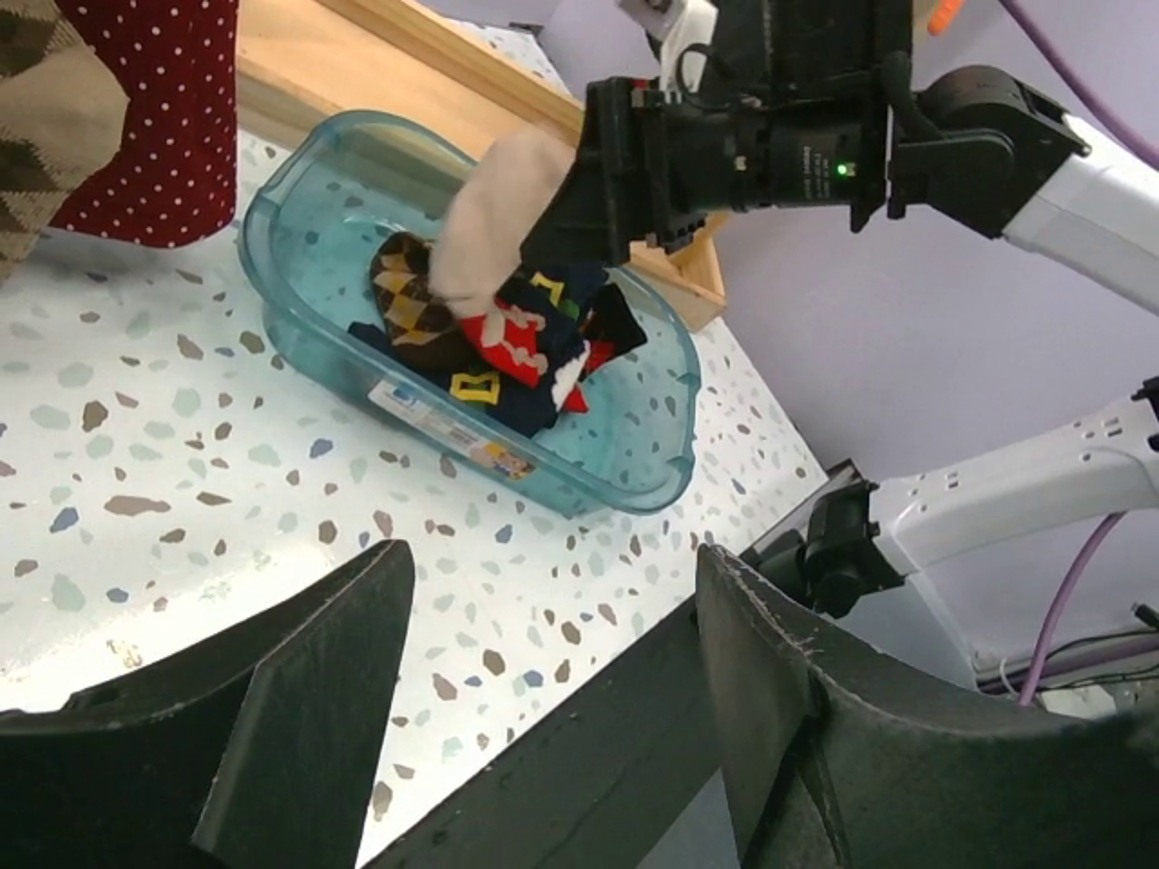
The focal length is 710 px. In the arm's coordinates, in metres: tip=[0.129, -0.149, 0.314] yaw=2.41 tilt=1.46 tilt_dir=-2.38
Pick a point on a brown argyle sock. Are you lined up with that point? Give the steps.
Brown argyle sock: pixel (62, 100)
Where the gripper would land if lowered straight down: (231, 770)
Gap right in the image ≈ -0.160 m
Gap up in the image ≈ 0.223 m
Image right, in the arm's axes = (cos(yaw), sin(yaw)) = (cos(2.41), sin(2.41)) = (-0.744, 0.668)
Image up, in the arm's axes = (-sin(yaw), cos(yaw)) = (-0.668, -0.744)
Move = gap right × image right + gap up × image up = -0.160 × (-0.744, 0.668) + 0.223 × (-0.668, -0.744) = (-0.030, -0.273) m
New position = tip + move = (0.129, -0.149) + (-0.030, -0.273) = (0.099, -0.422) m
Distance to move = √((-0.030)² + (-0.273)²) = 0.275 m
Lined up (within 0.02 m)? 0.275 ≥ 0.02, so no
